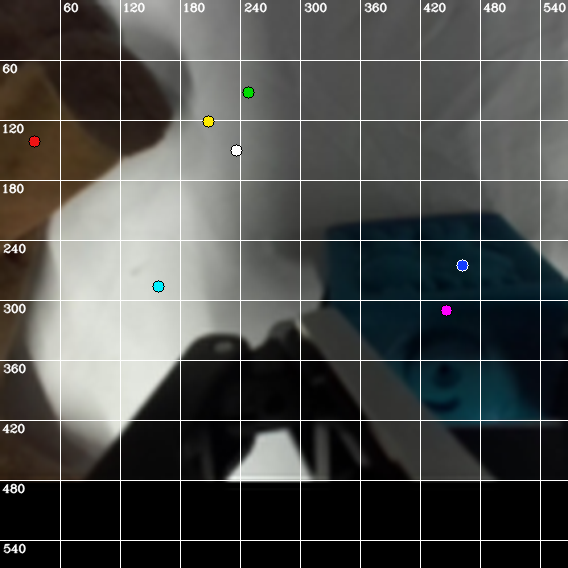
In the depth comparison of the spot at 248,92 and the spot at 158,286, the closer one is the spot at 248,92.
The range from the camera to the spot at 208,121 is 5.8 inches.
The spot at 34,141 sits 4.5 inches from the camera.
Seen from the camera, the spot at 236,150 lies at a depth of 5.9 inches.
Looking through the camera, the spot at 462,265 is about 4.9 inches away.
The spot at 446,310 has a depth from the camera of 4.5 inches.
